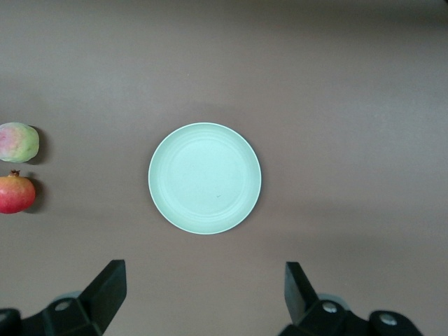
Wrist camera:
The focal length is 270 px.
quick check: the green plate at x=205, y=178 left or right of the tool tip
=> Left
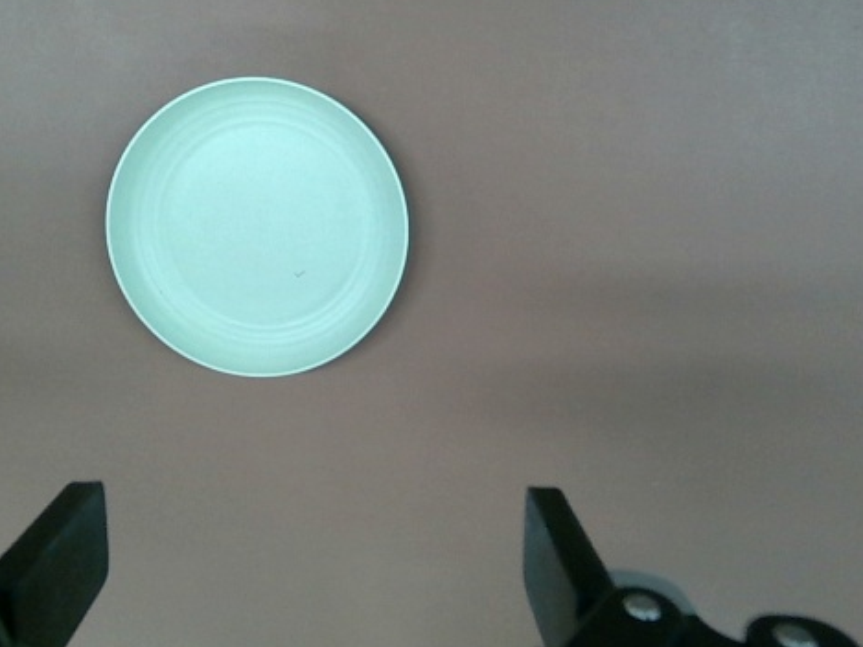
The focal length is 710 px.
quick check: the green plate at x=260, y=228 left or right of the tool tip
=> Left
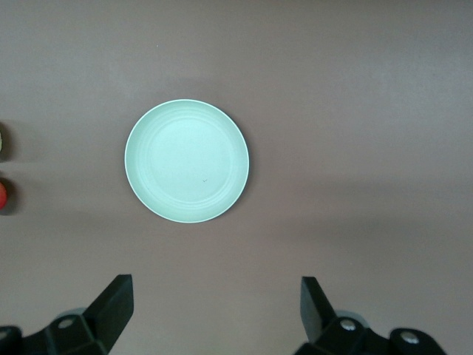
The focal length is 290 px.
quick check: the green plate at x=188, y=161 left or right of the tool tip
=> Left
